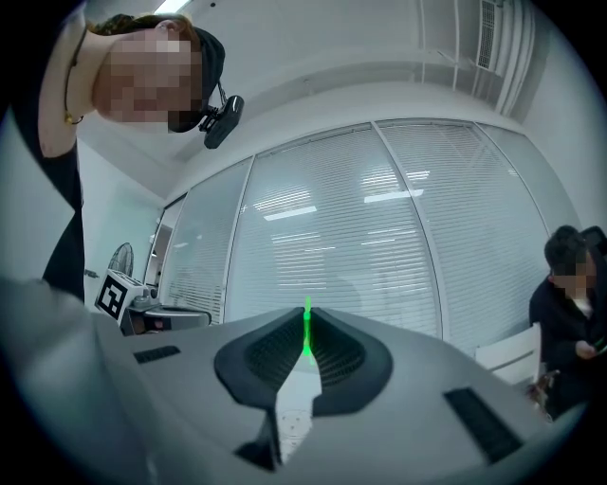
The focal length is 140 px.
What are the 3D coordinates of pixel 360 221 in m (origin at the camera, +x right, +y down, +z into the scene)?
(0.270, -0.100, 0.681)

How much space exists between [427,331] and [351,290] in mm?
372

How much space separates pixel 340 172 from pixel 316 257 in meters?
0.55

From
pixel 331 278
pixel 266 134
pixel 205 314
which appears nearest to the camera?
pixel 205 314

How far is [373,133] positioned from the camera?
87.1 cm

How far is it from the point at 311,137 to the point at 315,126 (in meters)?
0.15

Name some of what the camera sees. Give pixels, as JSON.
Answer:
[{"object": "stick", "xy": [306, 340]}]

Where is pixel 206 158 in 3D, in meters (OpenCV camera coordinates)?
(-1.488, -1.233, 1.701)

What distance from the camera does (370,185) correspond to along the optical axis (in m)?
0.73

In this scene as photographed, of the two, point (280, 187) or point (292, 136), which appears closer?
point (280, 187)

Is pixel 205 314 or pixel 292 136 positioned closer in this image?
pixel 205 314

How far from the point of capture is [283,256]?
0.75 meters

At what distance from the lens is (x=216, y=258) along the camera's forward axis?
89.1 cm

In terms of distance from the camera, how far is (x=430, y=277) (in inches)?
19.17

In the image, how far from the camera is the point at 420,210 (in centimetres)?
58.3

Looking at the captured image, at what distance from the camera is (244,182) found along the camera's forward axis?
1078 mm

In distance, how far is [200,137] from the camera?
177.9 cm

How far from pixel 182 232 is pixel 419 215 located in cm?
191.2
